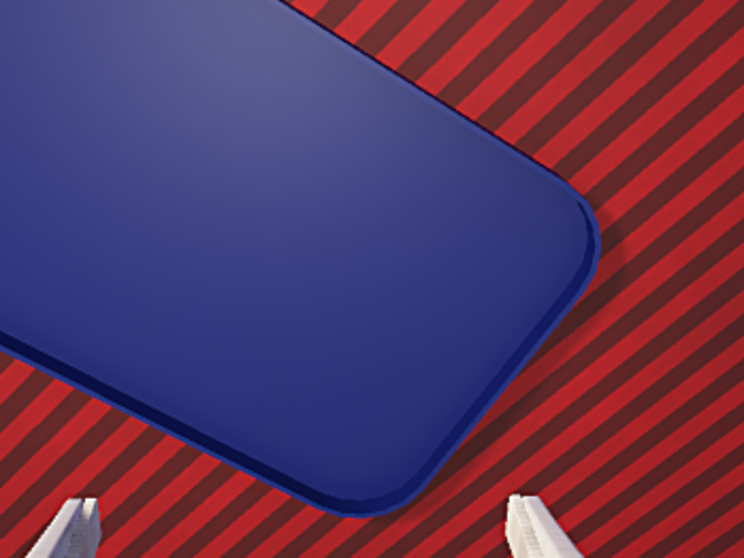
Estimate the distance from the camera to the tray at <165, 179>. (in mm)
278

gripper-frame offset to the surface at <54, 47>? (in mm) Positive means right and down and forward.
(-79, -67, 136)

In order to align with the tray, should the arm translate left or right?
left

